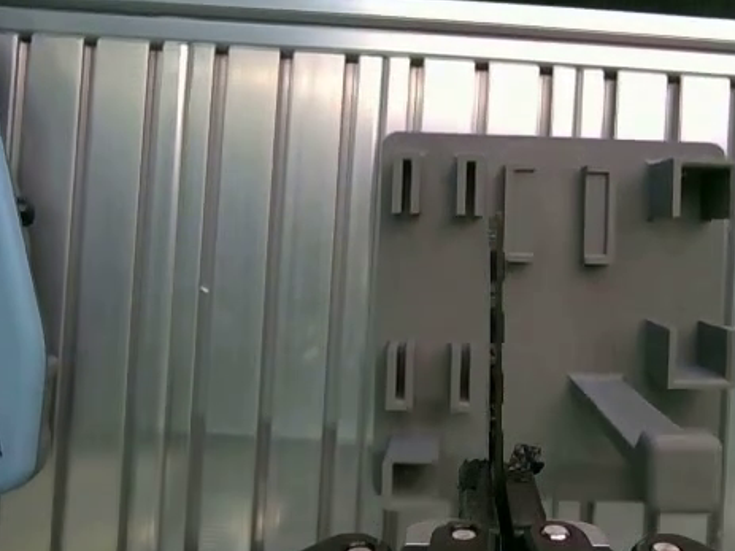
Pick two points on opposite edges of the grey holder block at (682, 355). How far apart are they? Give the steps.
Real span ~ 4.8 cm
Edges: (645, 355), (734, 355)
Span in the image = 734 - 645 = 89 px
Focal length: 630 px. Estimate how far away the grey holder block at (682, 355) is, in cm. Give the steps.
Depth = focal length * real span / span in the image = 630 * 4.8 / 89 = 34.0 cm
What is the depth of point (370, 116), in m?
0.380
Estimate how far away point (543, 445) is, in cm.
37.5
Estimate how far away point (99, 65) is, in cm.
37.6
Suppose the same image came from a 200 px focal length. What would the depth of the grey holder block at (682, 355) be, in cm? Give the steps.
Depth = focal length * real span / span in the image = 200 * 4.8 / 89 = 10.8 cm
